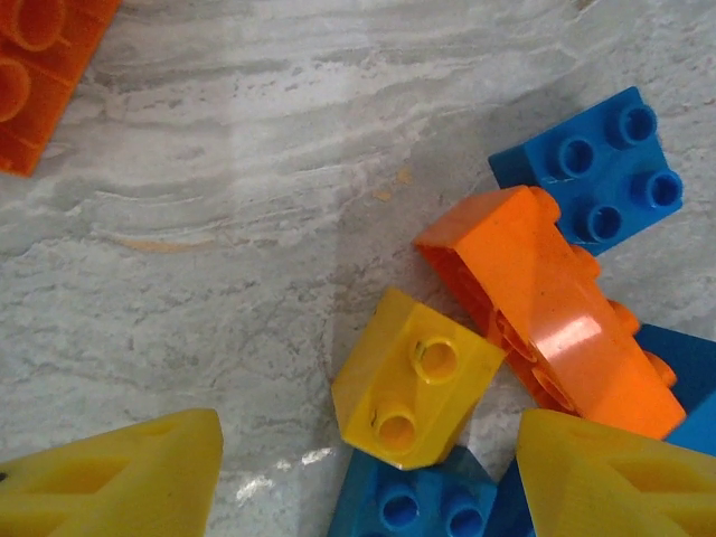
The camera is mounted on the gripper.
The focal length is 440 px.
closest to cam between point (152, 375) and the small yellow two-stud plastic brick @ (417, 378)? The small yellow two-stud plastic brick @ (417, 378)
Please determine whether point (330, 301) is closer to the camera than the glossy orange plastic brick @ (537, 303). No
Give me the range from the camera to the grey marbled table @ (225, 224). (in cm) 10.8 cm
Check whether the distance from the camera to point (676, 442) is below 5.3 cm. No
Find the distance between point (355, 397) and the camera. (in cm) 9.2 cm
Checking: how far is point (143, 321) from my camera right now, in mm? 107 mm
